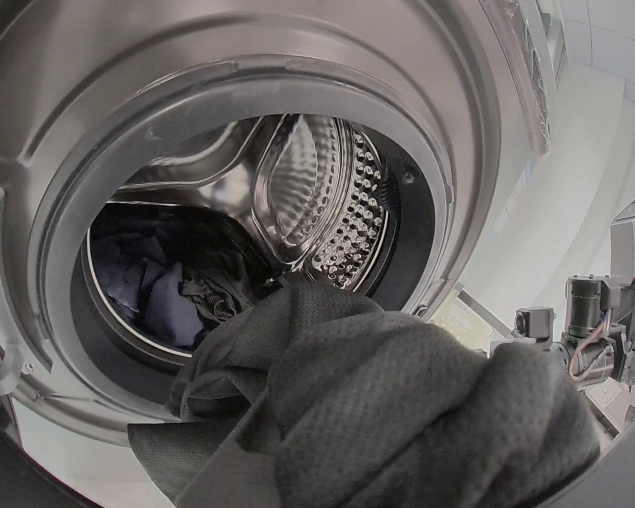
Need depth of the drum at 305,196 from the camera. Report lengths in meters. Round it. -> Around 0.45 meters.
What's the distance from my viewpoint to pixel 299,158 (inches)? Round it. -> Looks like 16 inches.
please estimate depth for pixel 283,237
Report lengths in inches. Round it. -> I'd say 19 inches.
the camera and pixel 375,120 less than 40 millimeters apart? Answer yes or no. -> no
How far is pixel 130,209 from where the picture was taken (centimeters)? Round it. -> The camera is 30 centimeters from pixel 130,209.
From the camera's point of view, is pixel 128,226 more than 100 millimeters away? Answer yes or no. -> yes
